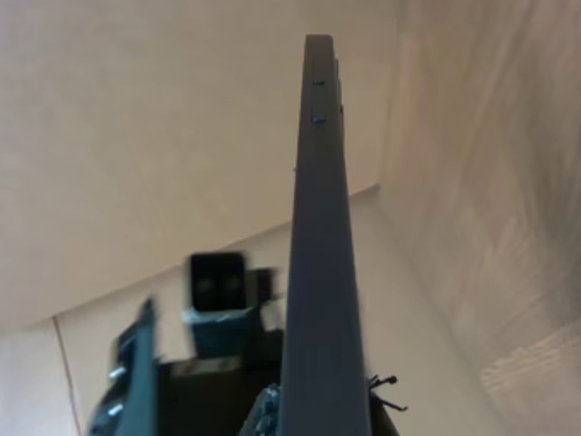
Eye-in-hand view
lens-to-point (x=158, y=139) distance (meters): 0.653
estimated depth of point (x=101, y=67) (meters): 0.524
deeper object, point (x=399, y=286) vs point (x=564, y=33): point (x=399, y=286)
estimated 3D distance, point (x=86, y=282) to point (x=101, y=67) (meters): 0.475
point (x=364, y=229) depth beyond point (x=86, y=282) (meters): 0.154
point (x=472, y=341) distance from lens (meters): 0.881
